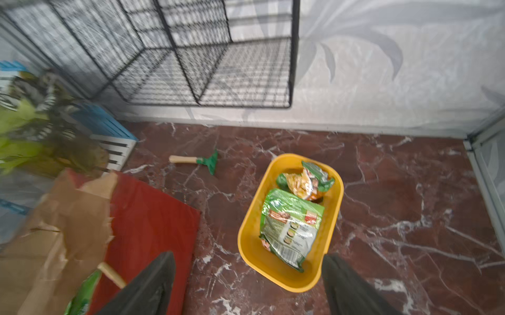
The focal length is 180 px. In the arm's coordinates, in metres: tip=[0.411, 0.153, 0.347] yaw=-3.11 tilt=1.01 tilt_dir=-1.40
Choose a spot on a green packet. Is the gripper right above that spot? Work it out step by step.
Green packet: pixel (292, 217)
Where the gripper would land: (279, 267)
Error right in the image ≈ 0.035 m
Error up in the image ≈ 0.093 m
Image right, in the arm's axes = (cos(yaw), sin(yaw)) = (cos(-3.11), sin(-3.11)) = (-1.000, -0.032)
Image up, in the arm's axes = (-sin(yaw), cos(yaw)) = (0.032, -1.000)
Move = error right × image right + error up × image up = 0.035 × (-1.000, -0.032) + 0.093 × (0.032, -1.000) = (-0.032, -0.094) m
Target = tip + move = (0.411, 0.153) + (-0.032, -0.094) = (0.379, 0.059) m
Distance to move = √((-0.032)² + (-0.094)²) = 0.099 m
Lined up (within 0.02 m)? 0.099 ≥ 0.02, so no
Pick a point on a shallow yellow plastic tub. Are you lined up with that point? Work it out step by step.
Shallow yellow plastic tub: pixel (265, 263)
Where the gripper would land: (279, 267)
Error right in the image ≈ -0.028 m
Error up in the image ≈ 0.008 m
Image right, in the arm's axes = (cos(yaw), sin(yaw)) = (cos(-3.11), sin(-3.11)) = (-1.000, -0.032)
Image up, in the arm's axes = (-sin(yaw), cos(yaw)) = (0.032, -1.000)
Move = error right × image right + error up × image up = -0.028 × (-1.000, -0.032) + 0.008 × (0.032, -1.000) = (0.028, -0.007) m
Target = tip + move = (0.411, 0.153) + (0.028, -0.007) = (0.439, 0.146) m
Distance to move = √(0.028² + (-0.007)²) = 0.029 m
Lined up (within 0.02 m)? 0.029 ≥ 0.02, so no
